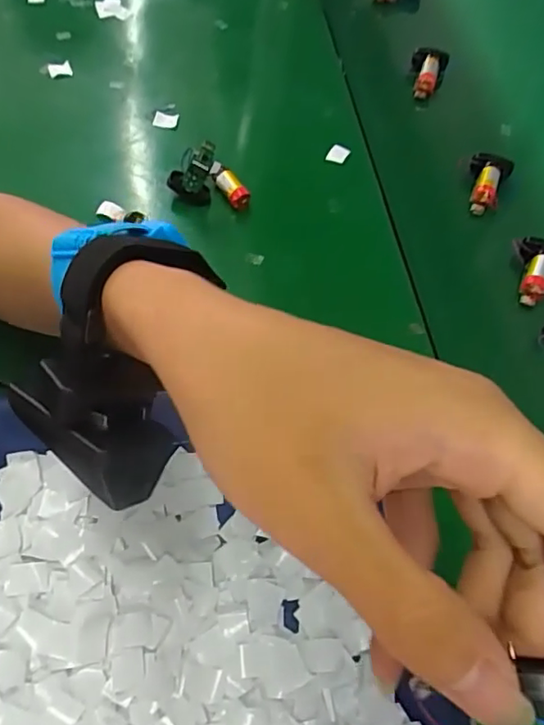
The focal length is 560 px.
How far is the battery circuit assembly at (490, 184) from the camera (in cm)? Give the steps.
Edge pixels: (481, 152), (481, 216)
True size ≈ 5.1 cm
Size in the image = 216 − 152 = 64 px
Depth = focal length × true size / size in the image = 560 × 5.1 / 64 = 44.6 cm
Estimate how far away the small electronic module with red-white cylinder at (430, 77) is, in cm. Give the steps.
Edge pixels: (433, 48), (416, 100)
True size ≈ 5.1 cm
Size in the image = √((433 − 416)² + (100 − 48)²) = 55 px
Depth = focal length × true size / size in the image = 560 × 5.1 / 55 = 51.9 cm
